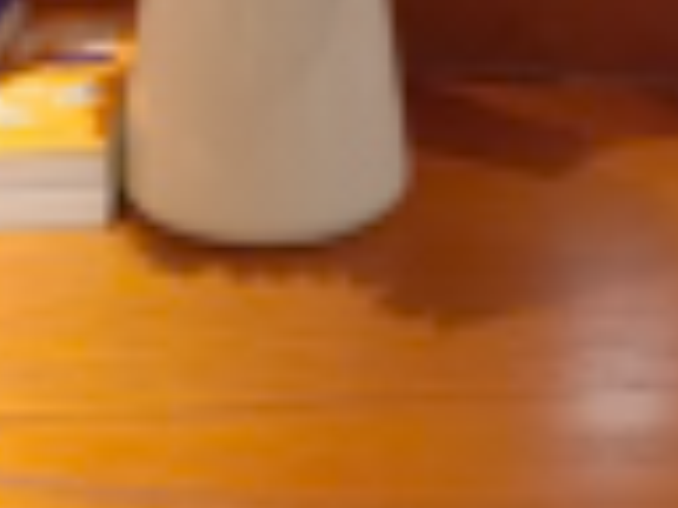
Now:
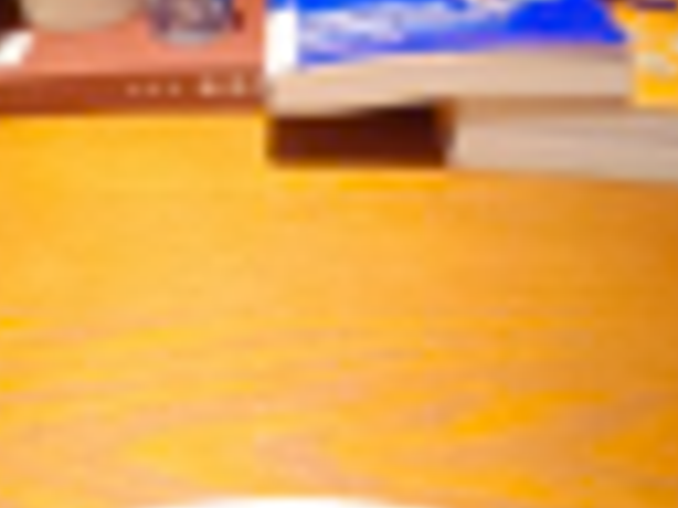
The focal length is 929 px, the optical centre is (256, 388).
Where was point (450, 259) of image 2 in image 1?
out of view
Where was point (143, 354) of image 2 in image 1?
out of view
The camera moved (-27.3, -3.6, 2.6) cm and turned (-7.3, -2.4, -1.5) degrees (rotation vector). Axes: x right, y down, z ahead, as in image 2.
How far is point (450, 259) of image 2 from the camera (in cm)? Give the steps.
Match in image 1: out of view, so can't triangulate
Estimated depth ≈ 33.2 cm
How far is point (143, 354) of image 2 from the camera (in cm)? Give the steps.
Match in image 1: out of view, so can't triangulate
Estimated depth ≈ 30.1 cm
